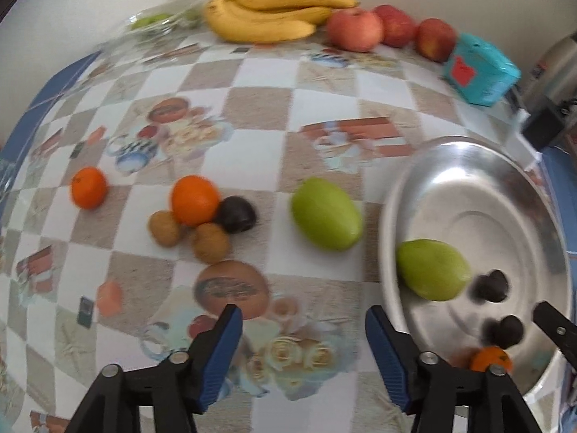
Query: The spot occupied by the teal box near 478,69 is where the metal bowl near 460,194 needs to end up; what move in the camera's left/right, up/down and forward/back directions gets it there? Roughly is fine.
Result: right 8 cm, up 17 cm, forward 0 cm
Query: In relation to the orange near 194,196, is the green fruit near 327,216 right or left in the image?
Result: right
Query: Is the width of the green fruit near 327,216 under 3 cm? (yes/no)
Result: no
Query: In the image, is the orange near 194,196 up or down from the teal box near 478,69?
Result: down
Query: Does the green fruit near 327,216 need to move down or up in the image so that it reaches the teal box near 478,69?
Result: up
